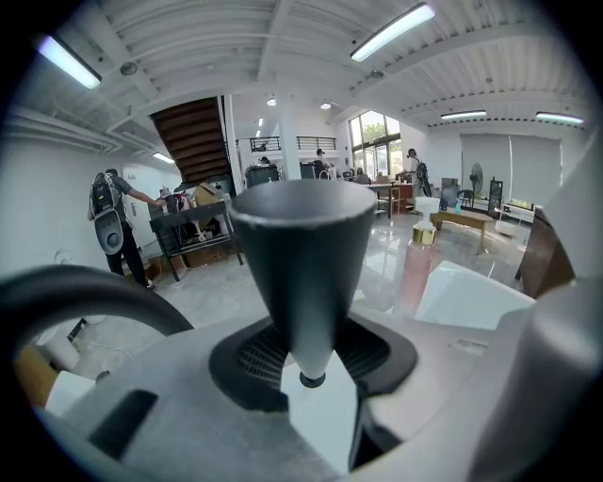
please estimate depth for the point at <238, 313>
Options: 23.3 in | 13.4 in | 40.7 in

40.7 in

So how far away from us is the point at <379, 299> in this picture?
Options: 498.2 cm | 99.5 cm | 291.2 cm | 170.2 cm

99.5 cm

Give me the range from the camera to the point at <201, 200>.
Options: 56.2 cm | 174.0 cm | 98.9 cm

174.0 cm

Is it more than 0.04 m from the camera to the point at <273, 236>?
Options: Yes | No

Yes

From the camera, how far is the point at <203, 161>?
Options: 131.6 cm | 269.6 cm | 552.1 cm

269.6 cm

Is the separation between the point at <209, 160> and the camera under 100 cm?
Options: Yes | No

No

